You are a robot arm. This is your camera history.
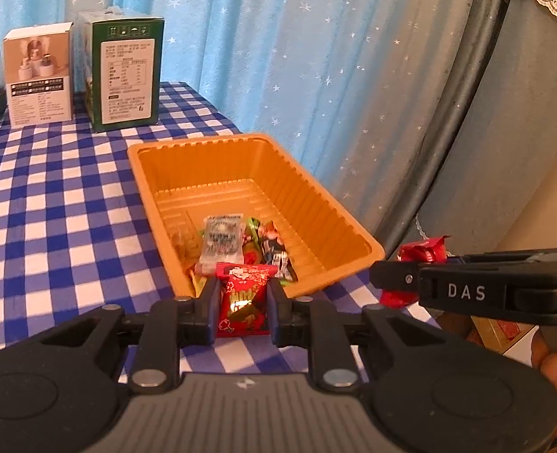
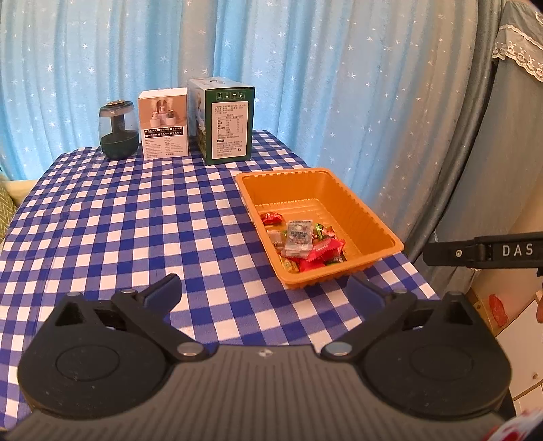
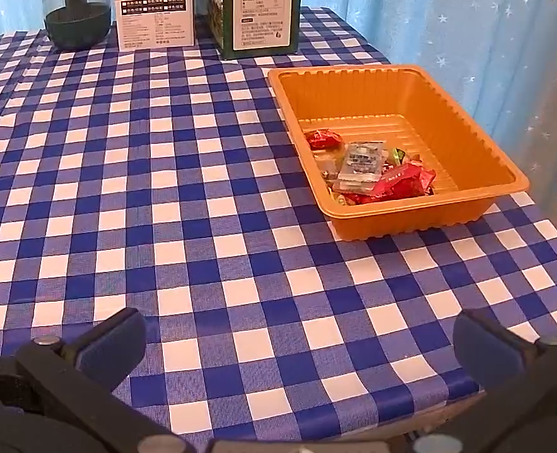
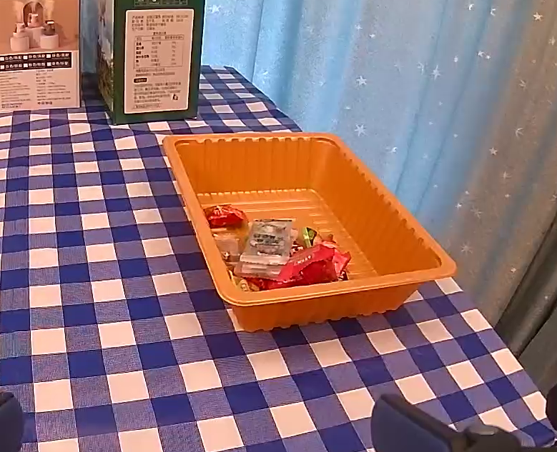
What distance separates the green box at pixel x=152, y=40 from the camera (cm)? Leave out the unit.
68.1
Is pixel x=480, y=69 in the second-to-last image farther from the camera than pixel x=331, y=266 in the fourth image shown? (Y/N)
Y
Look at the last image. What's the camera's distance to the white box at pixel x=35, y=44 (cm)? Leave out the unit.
68.8
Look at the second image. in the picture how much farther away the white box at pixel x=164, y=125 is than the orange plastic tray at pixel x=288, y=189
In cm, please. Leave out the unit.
8.7
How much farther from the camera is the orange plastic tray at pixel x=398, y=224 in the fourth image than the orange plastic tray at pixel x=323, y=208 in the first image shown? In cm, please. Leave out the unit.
12.6
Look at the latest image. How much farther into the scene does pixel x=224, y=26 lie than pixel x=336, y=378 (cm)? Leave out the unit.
57.5
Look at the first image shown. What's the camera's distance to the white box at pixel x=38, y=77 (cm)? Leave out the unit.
42.9
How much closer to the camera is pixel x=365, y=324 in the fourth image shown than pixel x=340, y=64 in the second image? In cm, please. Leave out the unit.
33.9
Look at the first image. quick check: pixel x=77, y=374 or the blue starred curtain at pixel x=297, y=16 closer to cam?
pixel x=77, y=374
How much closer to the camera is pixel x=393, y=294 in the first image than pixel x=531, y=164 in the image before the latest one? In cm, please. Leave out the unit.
111.8
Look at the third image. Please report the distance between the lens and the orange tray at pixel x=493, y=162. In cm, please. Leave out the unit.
45.4
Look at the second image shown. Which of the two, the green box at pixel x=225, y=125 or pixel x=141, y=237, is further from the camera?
green box at pixel x=225, y=125
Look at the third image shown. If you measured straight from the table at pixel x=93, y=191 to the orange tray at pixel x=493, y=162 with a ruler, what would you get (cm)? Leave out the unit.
42.9
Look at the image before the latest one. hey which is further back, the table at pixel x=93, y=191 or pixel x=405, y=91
pixel x=405, y=91
